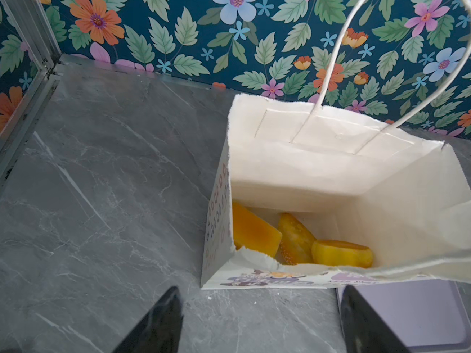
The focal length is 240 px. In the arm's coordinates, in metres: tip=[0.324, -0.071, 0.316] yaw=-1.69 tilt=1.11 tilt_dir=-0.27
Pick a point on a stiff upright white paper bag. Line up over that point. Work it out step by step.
Stiff upright white paper bag: at (342, 167)
Where the gripper would land: (196, 334)
Gap right in the image ≈ 0.130 m
Gap up in the image ≈ 0.145 m
Image right, in the arm's axes = (cos(yaw), sin(yaw)) = (cos(-1.69), sin(-1.69)) = (-0.119, -0.993)
Image up, in the arm's axes = (-sin(yaw), cos(yaw)) = (0.993, -0.119)
Move = gap right × image right + gap up × image up = 0.130 × (-0.119, -0.993) + 0.145 × (0.993, -0.119) = (0.129, -0.146) m
Target = tip + move = (0.324, -0.071) + (0.129, -0.146) = (0.453, -0.217) m
Length of the move = √(0.129² + (-0.146)²) = 0.195 m
Lined up before the move (within 0.02 m)? 0.195 ≥ 0.02, so no
